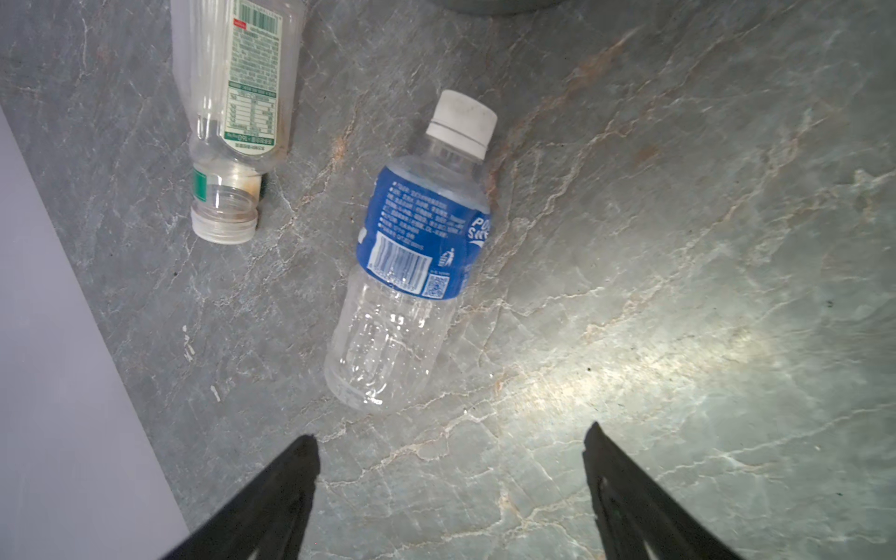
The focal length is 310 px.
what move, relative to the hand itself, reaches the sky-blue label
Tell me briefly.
1.3 centimeters left, 3.2 centimeters up and 7.6 centimeters forward to get there.
